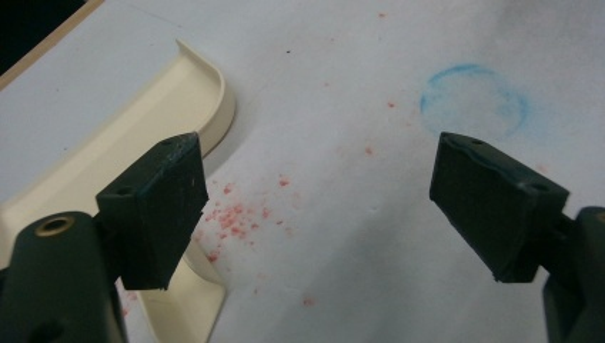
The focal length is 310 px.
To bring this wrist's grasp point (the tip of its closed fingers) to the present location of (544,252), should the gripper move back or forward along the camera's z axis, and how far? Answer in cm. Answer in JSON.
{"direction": "back", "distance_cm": 3.9}

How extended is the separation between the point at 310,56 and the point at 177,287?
0.15m

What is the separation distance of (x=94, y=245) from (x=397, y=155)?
12.4 cm

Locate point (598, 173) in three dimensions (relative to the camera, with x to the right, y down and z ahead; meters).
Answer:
(0.114, 0.001, 0.118)

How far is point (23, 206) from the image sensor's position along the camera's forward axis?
0.698 feet

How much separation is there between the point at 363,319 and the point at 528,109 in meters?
0.12

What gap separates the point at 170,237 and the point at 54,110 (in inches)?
10.49

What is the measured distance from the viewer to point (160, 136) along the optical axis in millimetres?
204

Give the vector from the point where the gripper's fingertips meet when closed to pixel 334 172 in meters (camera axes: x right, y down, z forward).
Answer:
(0.011, 0.005, 0.046)

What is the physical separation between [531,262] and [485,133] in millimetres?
84

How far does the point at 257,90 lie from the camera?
0.648 ft

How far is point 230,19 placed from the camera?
0.809ft

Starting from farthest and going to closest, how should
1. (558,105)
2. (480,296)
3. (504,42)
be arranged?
(504,42) > (558,105) > (480,296)

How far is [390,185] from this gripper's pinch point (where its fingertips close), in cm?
5.0

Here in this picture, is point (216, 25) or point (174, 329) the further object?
point (216, 25)

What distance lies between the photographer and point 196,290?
0.470 ft

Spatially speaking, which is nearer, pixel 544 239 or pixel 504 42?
pixel 544 239

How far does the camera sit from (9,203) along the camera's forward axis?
0.708 feet

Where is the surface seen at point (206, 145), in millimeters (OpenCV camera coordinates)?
(-56, -15, 178)

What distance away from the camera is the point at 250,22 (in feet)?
0.77

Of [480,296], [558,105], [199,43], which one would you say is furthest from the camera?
[199,43]

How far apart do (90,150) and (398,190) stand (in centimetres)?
21.2

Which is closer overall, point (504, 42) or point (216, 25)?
point (504, 42)

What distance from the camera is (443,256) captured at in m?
0.12

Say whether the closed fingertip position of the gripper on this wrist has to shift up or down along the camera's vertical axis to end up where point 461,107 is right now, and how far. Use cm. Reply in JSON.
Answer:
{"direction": "up", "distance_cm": 2.6}

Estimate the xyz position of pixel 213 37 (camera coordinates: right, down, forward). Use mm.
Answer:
(-70, -105, 241)

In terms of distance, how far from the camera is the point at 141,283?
7.5 cm
